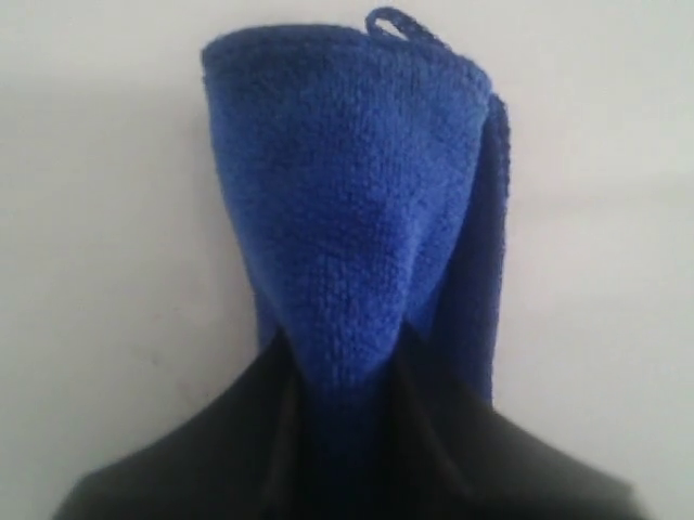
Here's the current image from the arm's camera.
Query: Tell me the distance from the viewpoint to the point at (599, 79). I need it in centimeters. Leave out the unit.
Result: 19.1
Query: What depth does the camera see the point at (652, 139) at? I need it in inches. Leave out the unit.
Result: 7.7
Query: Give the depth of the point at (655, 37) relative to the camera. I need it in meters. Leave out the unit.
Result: 0.202
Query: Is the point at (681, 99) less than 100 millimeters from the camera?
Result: no
